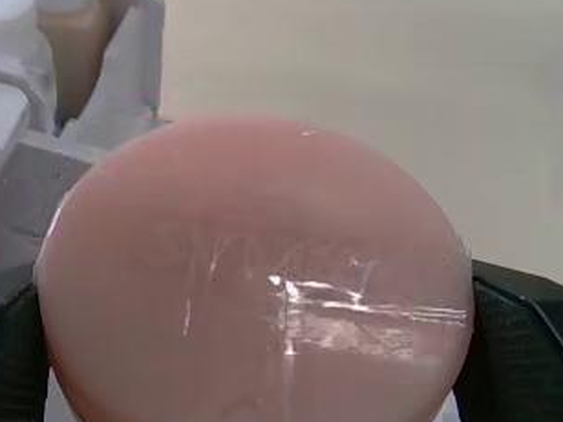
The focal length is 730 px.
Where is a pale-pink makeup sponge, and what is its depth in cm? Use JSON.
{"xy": [256, 307], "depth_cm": 8.7}
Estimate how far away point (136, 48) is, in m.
0.28
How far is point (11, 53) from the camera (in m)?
0.21
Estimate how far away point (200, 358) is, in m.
0.08
